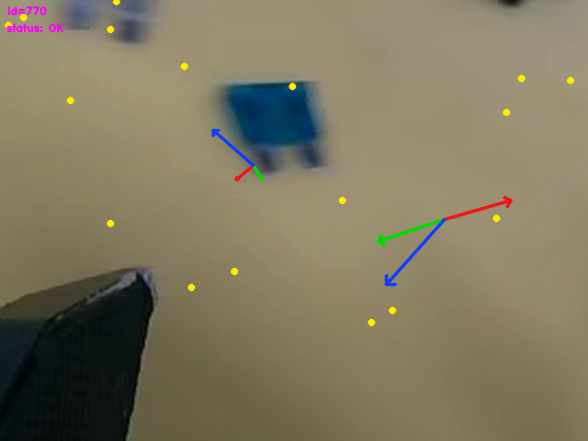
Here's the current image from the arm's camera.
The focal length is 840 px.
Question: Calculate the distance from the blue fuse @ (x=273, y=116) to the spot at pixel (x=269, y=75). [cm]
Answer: 1.5cm

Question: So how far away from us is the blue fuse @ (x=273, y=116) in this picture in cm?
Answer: 16.8cm

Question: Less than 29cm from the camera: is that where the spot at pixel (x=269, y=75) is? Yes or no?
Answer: Yes

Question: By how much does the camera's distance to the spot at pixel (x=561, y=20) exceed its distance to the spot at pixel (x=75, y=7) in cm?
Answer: 5.7cm

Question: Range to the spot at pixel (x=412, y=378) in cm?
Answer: 14.9cm

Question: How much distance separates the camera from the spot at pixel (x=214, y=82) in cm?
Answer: 17.5cm

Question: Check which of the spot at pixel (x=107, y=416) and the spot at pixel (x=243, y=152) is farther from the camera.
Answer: The spot at pixel (x=243, y=152)

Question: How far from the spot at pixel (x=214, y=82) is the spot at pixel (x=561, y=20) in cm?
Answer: 11.0cm

